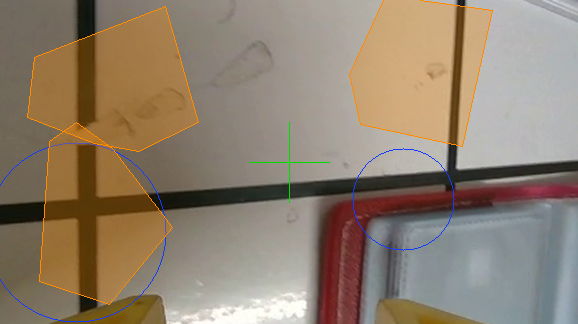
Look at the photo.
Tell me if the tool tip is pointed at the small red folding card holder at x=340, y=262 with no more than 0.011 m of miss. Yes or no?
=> no
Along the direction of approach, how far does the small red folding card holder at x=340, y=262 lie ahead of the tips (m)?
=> About 0.035 m, forward only.
